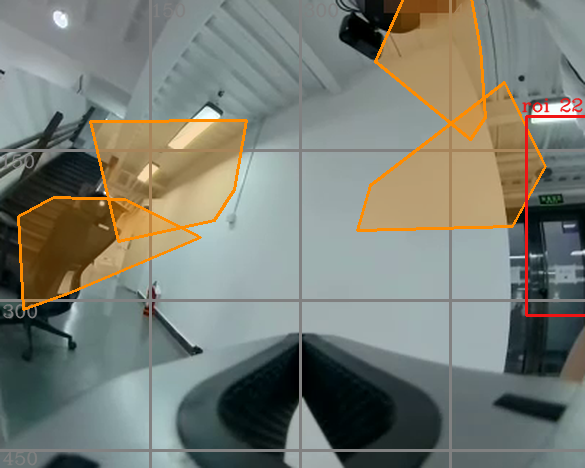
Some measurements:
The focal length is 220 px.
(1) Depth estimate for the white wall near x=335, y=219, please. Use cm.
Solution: 122.1 centimetres
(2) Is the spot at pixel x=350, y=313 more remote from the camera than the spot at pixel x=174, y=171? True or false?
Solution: False
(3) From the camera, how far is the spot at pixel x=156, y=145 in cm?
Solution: 311.5 centimetres
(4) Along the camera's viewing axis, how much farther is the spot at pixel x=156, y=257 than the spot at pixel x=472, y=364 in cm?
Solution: 263.7 centimetres
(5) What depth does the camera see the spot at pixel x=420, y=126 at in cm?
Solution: 102.7 centimetres
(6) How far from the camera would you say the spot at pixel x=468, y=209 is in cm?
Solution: 76.7 centimetres
